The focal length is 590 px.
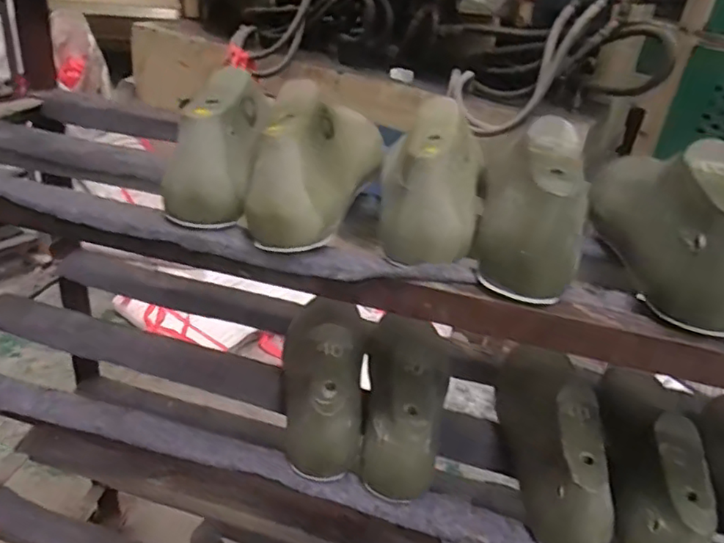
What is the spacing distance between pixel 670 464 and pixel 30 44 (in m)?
0.740

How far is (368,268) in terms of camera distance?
38.1 centimetres

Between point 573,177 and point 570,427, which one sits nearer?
point 573,177

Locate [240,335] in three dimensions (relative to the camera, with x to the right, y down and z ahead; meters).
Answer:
(-0.341, 0.180, 1.627)

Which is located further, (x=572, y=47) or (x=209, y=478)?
(x=572, y=47)

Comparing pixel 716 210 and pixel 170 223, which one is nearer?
pixel 716 210

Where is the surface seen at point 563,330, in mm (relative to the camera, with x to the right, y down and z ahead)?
(124, 37, 371)

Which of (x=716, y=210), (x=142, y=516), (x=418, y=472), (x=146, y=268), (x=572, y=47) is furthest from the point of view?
(x=572, y=47)

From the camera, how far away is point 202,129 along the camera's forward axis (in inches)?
14.76

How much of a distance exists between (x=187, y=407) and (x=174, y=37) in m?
1.433

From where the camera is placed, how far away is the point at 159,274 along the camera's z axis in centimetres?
71.0

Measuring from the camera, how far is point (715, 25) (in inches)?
67.28

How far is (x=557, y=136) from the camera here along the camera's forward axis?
40.8 centimetres

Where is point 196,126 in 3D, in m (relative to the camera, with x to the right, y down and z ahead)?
(-0.108, -0.094, 0.376)

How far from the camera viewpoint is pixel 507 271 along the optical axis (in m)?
0.363

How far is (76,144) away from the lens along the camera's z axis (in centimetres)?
50.6

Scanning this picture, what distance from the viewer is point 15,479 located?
1163mm

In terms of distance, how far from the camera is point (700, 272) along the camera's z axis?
355 mm

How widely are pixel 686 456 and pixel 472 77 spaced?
3.808 ft

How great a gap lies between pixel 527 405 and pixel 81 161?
0.466m

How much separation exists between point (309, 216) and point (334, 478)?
0.253 meters

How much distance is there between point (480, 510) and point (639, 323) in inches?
8.75

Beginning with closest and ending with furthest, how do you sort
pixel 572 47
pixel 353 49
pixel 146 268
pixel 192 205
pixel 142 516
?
pixel 192 205 < pixel 146 268 < pixel 142 516 < pixel 572 47 < pixel 353 49
